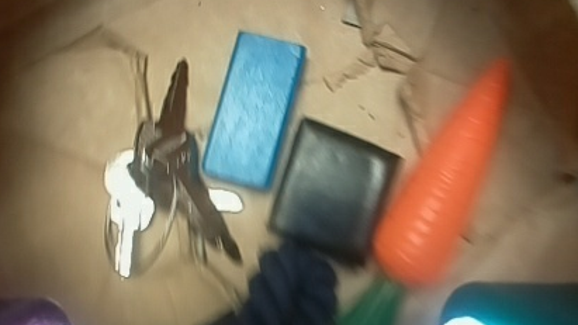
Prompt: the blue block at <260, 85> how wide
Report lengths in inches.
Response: 1.1in or so.

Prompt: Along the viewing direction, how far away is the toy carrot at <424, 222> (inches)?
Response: Close to 6.6in.

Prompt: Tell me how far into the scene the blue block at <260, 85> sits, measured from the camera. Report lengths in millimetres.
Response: Around 186mm.

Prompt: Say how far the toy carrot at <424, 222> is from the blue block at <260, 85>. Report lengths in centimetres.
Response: Approximately 8.1cm.

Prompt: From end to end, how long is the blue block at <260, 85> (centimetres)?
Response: Somewhere around 5.9cm.

